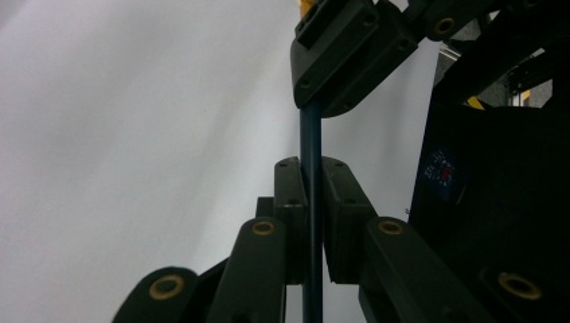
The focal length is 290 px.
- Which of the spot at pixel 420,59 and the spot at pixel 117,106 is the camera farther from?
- the spot at pixel 420,59
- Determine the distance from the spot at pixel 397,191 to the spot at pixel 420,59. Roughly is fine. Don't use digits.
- ten centimetres
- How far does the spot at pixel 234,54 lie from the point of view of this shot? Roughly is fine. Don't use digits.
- eighteen centimetres
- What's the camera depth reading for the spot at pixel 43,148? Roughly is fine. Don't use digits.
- fourteen centimetres
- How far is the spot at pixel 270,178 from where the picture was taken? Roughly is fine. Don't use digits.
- sixteen centimetres
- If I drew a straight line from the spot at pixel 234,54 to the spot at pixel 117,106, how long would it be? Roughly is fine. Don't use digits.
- seven centimetres
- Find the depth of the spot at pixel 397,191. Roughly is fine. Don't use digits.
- eighteen centimetres
